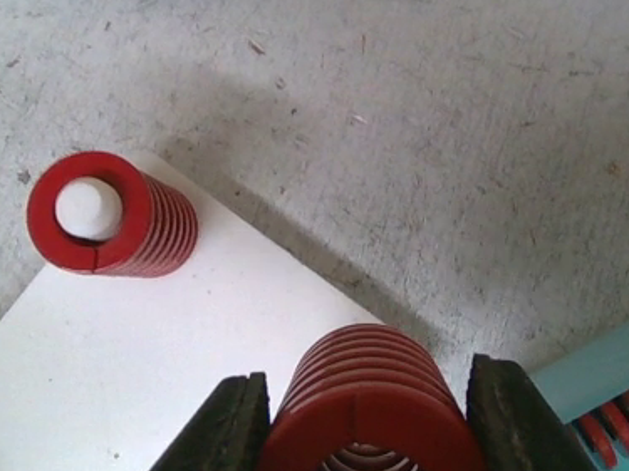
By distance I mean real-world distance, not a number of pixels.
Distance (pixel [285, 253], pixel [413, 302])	45 mm
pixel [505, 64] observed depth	224 mm
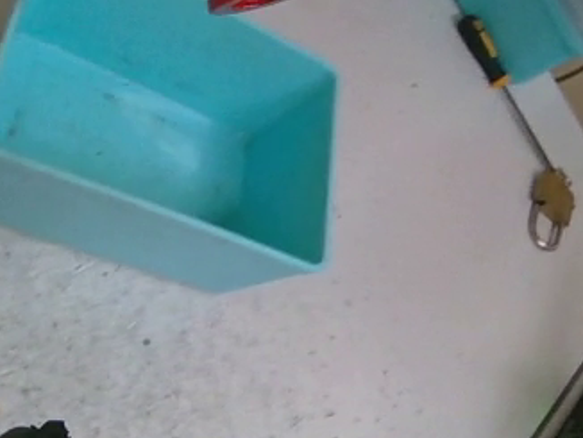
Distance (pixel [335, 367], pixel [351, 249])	72 mm
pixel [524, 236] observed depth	514 mm
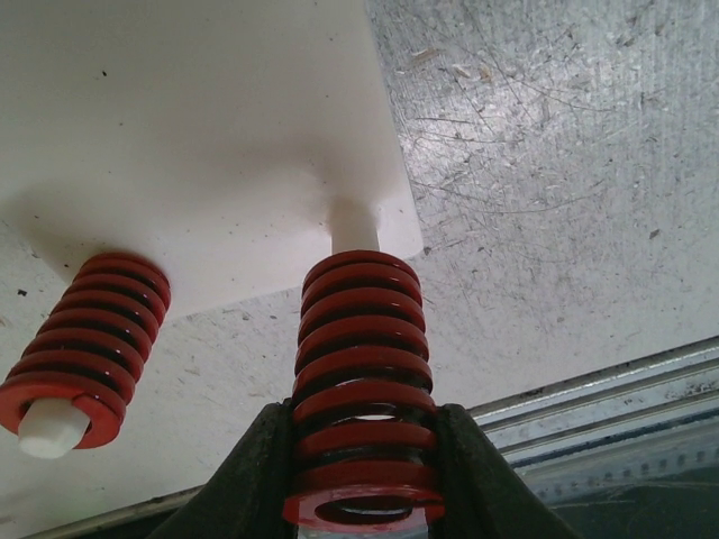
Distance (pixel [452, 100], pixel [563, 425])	198 mm
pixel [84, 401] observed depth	102 mm
